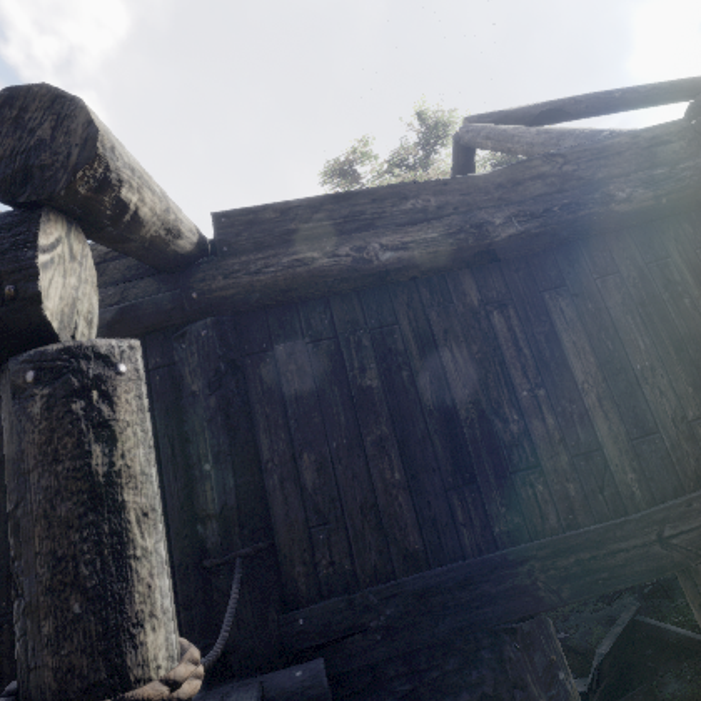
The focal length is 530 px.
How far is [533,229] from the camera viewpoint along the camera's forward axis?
4.18 metres

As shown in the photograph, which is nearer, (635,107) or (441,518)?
(441,518)

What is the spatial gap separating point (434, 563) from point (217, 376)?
194 cm

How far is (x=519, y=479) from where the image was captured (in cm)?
385

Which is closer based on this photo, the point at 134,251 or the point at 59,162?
the point at 59,162

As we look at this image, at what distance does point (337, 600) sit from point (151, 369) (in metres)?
2.00

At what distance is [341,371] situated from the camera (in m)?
3.97

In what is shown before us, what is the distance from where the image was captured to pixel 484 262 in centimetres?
421

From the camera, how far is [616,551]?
147 inches

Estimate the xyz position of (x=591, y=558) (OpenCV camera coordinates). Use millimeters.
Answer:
(1643, 1392, 3715)

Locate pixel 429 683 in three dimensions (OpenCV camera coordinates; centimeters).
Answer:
(51, 208, 358)

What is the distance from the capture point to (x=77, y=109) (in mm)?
1766

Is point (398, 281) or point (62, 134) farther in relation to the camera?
point (398, 281)

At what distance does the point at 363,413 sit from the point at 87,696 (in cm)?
253

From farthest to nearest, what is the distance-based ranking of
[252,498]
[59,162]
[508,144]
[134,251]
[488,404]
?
[508,144] → [488,404] → [252,498] → [134,251] → [59,162]

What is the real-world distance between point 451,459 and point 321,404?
39.6 inches

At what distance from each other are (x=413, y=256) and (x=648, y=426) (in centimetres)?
217

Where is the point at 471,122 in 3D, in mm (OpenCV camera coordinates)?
(2296, -4324, 9637)

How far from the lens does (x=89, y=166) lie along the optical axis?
1.76 m

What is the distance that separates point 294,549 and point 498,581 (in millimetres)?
1364

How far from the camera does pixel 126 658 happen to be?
155cm

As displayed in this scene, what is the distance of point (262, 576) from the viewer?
3611mm

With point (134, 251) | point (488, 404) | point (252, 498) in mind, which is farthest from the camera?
point (488, 404)
